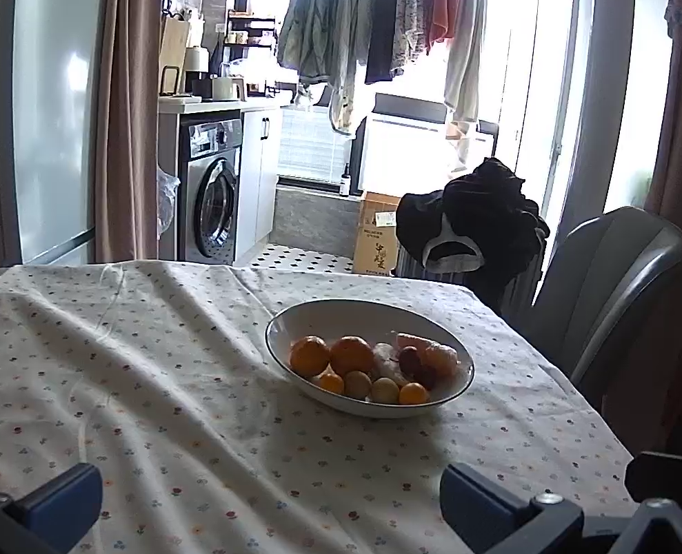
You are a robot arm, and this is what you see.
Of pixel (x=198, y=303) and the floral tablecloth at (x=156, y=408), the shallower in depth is the floral tablecloth at (x=156, y=408).
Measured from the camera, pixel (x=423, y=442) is sixteen inches away.
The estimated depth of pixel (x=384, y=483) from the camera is fourteen inches.
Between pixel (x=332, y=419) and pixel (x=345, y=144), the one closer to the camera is pixel (x=332, y=419).
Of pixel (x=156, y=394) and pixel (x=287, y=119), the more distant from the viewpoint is pixel (x=287, y=119).
